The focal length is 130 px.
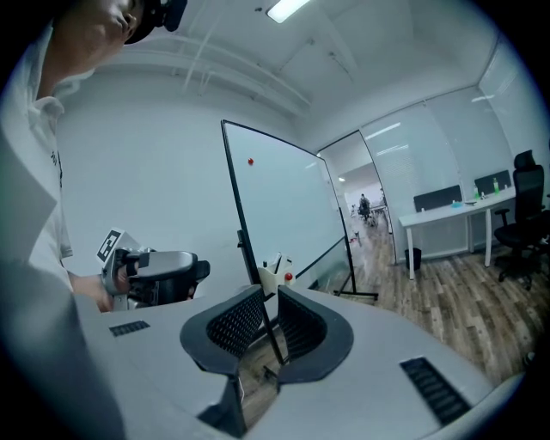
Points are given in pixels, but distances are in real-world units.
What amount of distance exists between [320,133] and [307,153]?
159.2 cm

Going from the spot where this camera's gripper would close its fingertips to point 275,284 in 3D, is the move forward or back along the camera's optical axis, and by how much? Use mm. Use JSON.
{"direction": "forward", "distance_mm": 330}

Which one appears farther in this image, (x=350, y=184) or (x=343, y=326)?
(x=350, y=184)

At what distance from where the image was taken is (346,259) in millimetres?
2163

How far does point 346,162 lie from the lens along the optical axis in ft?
6.845

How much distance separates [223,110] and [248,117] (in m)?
0.410

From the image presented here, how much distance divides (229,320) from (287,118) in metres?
3.199

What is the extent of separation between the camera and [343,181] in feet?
8.104

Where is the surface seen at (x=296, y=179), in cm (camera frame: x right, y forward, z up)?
(13.8, 82.9, 27.5)

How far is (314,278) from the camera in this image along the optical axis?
1899mm

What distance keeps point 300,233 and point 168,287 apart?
2.200ft

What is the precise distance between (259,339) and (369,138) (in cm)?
309.6

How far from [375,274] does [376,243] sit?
1354 millimetres

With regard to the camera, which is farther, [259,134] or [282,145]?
[282,145]

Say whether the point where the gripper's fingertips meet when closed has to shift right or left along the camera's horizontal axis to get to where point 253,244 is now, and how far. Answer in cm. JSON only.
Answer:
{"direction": "left", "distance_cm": 7.9}

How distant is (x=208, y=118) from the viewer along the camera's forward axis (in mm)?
1195

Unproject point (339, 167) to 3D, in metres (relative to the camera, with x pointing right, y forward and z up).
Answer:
(1.210, 2.215, 1.016)

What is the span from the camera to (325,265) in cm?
199.0

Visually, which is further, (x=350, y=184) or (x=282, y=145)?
(x=350, y=184)

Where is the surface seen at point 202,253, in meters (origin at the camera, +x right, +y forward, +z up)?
(-0.617, 0.999, -0.282)

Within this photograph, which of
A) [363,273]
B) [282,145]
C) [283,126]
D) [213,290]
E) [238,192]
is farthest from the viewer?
[283,126]

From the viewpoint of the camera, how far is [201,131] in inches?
44.55

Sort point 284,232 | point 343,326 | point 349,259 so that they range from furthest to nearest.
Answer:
1. point 349,259
2. point 284,232
3. point 343,326

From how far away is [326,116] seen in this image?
1920mm

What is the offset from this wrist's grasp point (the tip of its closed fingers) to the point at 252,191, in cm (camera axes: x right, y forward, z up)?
(-9.5, 45.6, 18.4)

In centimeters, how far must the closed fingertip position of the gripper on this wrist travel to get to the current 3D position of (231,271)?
117.1

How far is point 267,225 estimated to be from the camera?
0.586m
